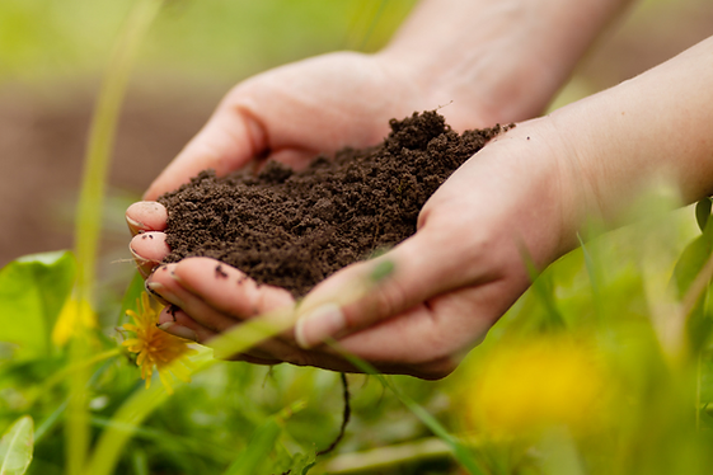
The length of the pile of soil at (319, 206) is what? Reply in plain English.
Around 5.1 inches, longest side.
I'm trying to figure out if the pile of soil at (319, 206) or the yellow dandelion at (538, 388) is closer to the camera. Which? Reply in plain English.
Looks like the yellow dandelion.
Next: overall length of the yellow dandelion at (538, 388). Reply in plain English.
I'd say 1.6 inches.
